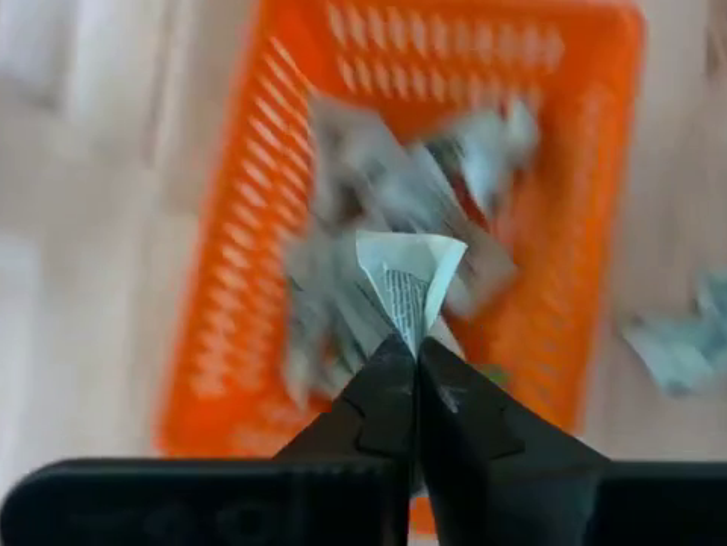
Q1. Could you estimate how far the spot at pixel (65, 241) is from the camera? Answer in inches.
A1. 8.5 inches

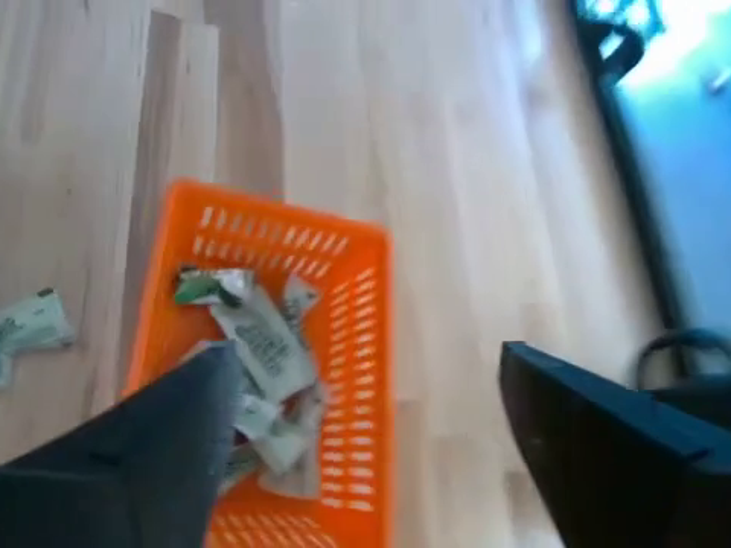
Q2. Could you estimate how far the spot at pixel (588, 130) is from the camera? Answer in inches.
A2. 18.9 inches

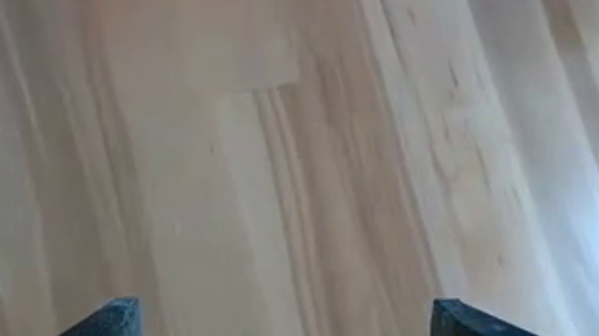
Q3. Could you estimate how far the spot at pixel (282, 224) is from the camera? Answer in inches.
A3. 9.1 inches

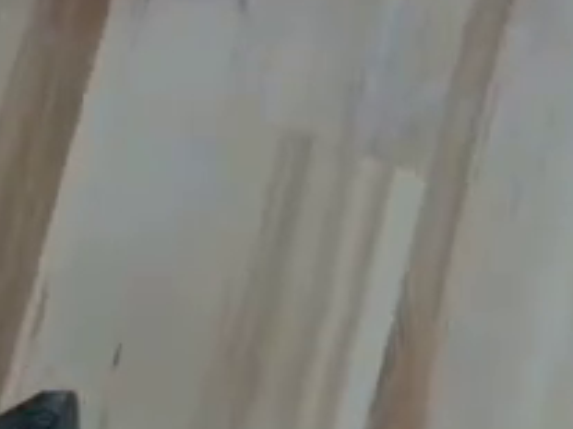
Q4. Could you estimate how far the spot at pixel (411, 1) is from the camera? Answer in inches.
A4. 9.3 inches

